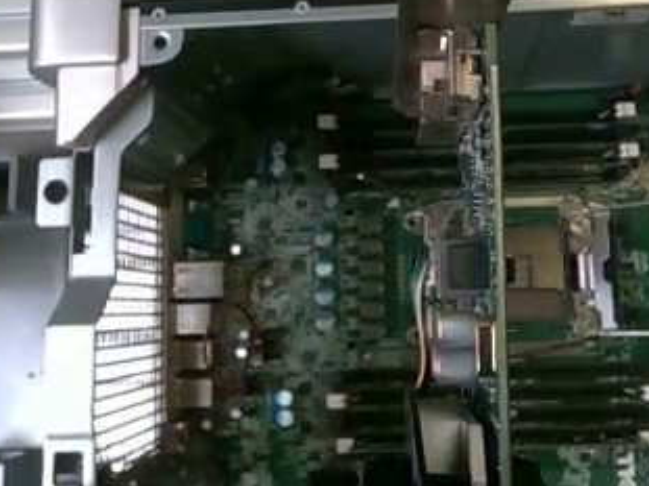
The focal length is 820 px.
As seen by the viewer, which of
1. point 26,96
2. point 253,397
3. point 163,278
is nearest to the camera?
point 163,278

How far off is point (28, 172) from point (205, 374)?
0.457 ft

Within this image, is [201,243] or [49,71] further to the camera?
[201,243]

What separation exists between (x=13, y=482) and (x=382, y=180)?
9.10 inches

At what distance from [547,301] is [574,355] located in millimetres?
29

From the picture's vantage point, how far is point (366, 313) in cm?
40.7

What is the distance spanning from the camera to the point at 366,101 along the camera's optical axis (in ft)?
1.372

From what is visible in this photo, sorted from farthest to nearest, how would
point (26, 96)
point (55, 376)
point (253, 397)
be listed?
1. point (26, 96)
2. point (253, 397)
3. point (55, 376)

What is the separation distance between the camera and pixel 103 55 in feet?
0.924

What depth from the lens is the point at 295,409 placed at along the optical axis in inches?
16.31

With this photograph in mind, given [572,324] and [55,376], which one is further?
[572,324]

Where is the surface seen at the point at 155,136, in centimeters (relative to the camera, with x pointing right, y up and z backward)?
(-6.6, 4.2, -32.4)

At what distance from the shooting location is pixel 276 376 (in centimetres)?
41.7

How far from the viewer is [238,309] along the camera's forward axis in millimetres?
422

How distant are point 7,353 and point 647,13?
358 millimetres

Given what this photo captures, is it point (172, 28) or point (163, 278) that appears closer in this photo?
point (172, 28)

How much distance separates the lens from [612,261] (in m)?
0.391

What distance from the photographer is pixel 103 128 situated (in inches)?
11.53

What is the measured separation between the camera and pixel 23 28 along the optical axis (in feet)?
1.547

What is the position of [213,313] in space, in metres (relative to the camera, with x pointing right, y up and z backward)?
(-0.052, -0.033, -0.404)

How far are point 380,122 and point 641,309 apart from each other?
0.159 metres

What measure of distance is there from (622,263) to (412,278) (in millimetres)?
104

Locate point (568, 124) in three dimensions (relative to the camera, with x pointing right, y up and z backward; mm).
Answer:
(124, 60, -405)
